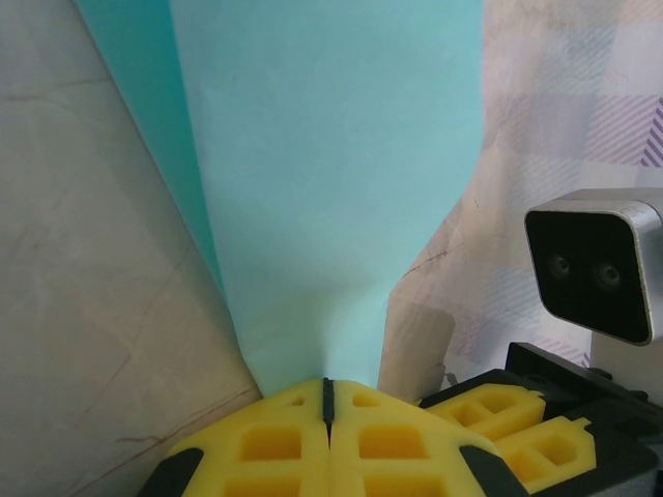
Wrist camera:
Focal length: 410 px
[request] Which one's further back, pixel (x=403, y=384) or pixel (x=539, y=148)?
[reply] pixel (x=539, y=148)
[request] Which lies at a shorter distance from the camera: pixel (x=529, y=326) or pixel (x=614, y=280)?
[reply] pixel (x=614, y=280)
[request] How much distance separates the camera from pixel (x=473, y=188)?
[reply] 13.5 centimeters
[request] Checking: how far is pixel (x=358, y=120) from my camera right now?
[reply] 7.9 centimeters
[request] Depth estimate for pixel (x=346, y=330), please.
[reply] 9.3 centimeters
[request] I'd like to know the distance between pixel (x=473, y=188) and pixel (x=614, y=280).
[reply] 4.9 centimeters
